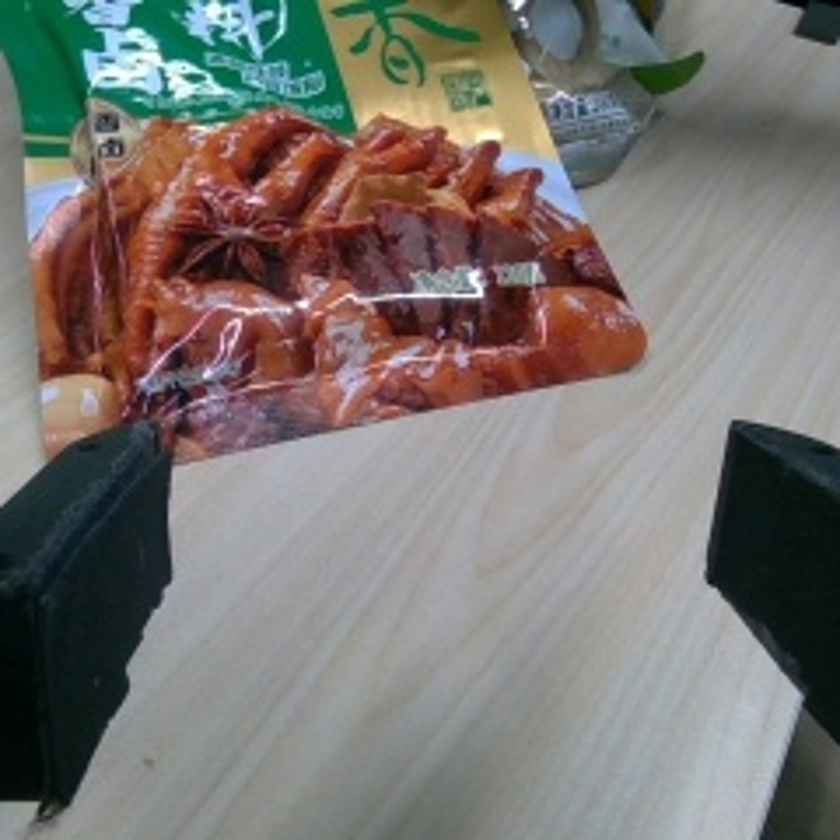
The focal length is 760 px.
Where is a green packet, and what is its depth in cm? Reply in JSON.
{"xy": [320, 267], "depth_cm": 20.3}
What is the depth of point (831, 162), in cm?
30.0
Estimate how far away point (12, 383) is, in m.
0.197
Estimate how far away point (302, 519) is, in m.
0.176
